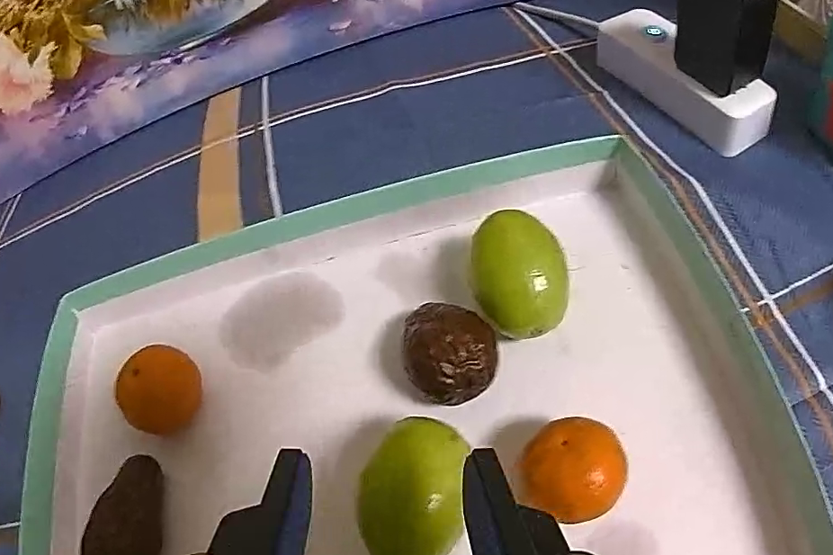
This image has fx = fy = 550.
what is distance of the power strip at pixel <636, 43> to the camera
~26.8 centimetres.
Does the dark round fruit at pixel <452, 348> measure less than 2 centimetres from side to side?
No.
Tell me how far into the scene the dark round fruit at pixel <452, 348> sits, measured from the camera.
~18.7 centimetres.
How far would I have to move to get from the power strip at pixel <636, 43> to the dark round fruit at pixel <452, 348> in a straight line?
~22.7 centimetres.
